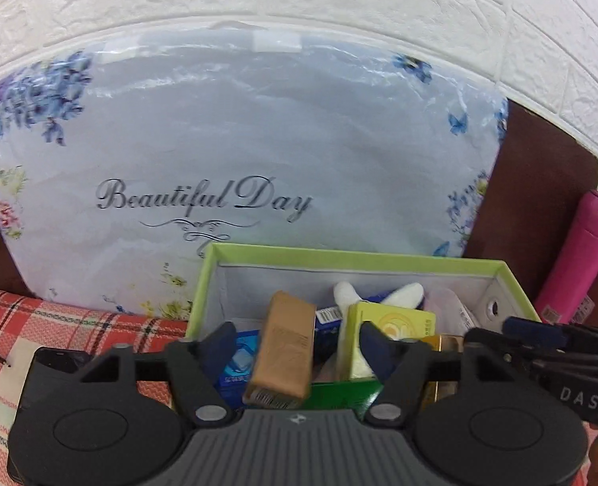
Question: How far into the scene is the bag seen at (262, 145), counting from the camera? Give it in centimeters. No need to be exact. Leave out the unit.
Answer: 19

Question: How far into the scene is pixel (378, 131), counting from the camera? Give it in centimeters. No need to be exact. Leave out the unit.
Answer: 19

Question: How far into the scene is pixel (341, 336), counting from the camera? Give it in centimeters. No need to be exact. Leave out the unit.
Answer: 20

